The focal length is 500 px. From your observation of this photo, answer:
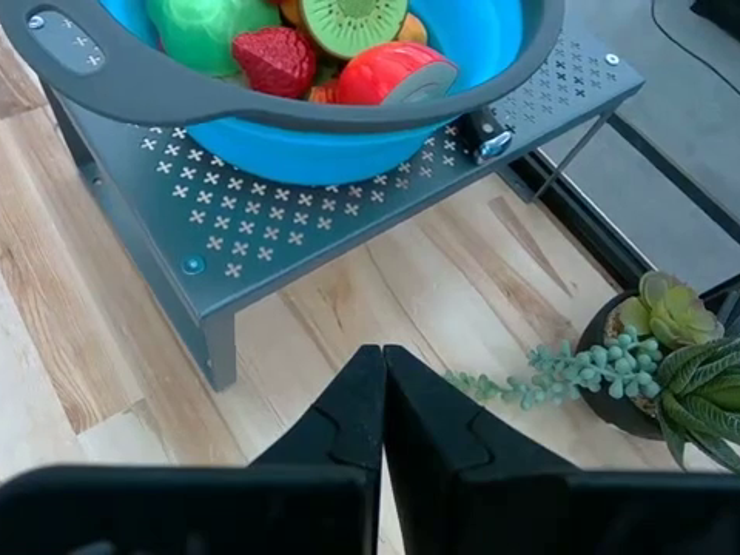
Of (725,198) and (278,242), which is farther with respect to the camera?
(725,198)

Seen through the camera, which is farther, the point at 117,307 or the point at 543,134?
the point at 117,307

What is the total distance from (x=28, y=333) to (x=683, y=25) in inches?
112.38

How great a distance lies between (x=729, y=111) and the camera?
2088 mm

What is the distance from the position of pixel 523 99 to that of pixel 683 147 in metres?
1.99

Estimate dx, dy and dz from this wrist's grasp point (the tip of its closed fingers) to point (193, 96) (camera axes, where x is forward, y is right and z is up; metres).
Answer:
(0.037, -0.056, 0.073)

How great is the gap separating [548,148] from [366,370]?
0.41 m

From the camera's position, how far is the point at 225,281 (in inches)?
8.28

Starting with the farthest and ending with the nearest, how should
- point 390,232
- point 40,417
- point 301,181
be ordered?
point 390,232 > point 40,417 > point 301,181

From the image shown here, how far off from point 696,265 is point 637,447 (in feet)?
5.11

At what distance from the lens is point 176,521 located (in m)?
0.04

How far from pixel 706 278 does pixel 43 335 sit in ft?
6.05

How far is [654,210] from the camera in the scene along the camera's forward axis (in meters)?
1.74

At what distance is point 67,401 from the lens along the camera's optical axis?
297 mm

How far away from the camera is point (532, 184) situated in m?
0.45

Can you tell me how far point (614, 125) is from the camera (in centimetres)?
190.4

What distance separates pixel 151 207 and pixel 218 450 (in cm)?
16.4

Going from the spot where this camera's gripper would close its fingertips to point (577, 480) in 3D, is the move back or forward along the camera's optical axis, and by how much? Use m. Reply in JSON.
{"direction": "back", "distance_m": 0.073}

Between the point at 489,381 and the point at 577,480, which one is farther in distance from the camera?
the point at 489,381

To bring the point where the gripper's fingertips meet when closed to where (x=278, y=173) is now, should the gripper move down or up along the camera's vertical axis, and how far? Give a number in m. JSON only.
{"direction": "up", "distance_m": 0.064}

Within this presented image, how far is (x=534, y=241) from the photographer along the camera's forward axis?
434 mm

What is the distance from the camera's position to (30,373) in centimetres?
30.0

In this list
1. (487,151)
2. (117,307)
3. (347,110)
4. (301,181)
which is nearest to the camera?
(347,110)

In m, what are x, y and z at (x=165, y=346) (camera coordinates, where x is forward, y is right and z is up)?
(0.327, -0.137, -0.046)

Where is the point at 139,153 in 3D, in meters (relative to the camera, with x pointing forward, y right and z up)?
(0.231, -0.110, 0.059)

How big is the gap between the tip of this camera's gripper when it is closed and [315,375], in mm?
240

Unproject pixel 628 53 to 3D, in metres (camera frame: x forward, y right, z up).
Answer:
(2.171, 1.082, 0.944)
